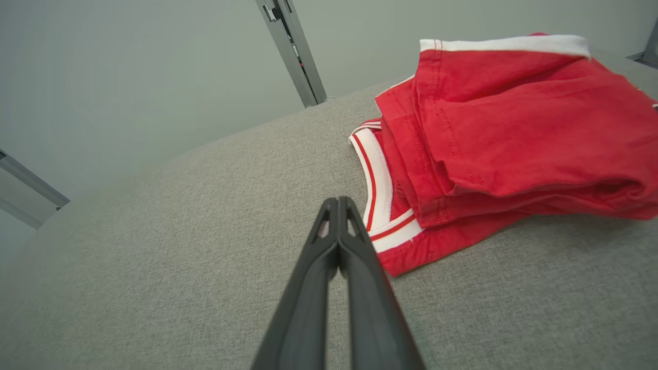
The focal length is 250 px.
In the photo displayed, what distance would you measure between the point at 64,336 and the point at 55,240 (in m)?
0.223

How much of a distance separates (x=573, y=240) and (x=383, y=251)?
0.113 meters

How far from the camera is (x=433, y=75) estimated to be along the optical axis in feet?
0.651

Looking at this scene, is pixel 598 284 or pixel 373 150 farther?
pixel 373 150

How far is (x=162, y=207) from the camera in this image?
0.326 metres

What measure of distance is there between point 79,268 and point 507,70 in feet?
1.584

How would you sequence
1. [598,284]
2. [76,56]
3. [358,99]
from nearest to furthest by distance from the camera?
[598,284], [358,99], [76,56]

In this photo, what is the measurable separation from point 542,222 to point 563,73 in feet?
0.345

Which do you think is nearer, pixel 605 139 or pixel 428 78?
pixel 605 139

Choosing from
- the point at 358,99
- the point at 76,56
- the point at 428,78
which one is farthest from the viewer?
the point at 76,56

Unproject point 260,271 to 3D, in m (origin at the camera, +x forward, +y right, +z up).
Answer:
(0.208, -0.056, -0.072)

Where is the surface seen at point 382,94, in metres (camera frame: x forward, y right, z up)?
(0.234, 0.048, 0.081)

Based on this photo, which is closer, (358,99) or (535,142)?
(535,142)

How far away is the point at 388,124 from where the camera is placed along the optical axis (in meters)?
0.187

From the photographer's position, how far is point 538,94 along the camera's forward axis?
0.162 m

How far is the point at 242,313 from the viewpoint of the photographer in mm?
187

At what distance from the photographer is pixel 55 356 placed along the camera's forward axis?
0.708 ft

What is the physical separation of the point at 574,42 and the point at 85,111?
3.149 ft

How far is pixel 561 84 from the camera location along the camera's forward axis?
0.518 feet

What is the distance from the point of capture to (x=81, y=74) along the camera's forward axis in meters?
0.593

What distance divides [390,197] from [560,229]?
0.108 metres

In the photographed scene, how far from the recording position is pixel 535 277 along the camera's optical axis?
14.3 cm

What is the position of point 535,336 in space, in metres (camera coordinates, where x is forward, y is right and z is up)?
(0.126, 0.105, -0.079)
